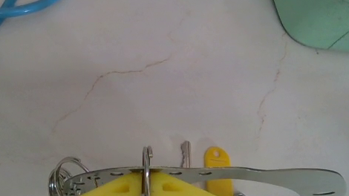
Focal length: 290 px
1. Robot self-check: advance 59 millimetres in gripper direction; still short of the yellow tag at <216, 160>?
Yes.
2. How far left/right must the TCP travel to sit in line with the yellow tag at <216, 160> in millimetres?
right 61
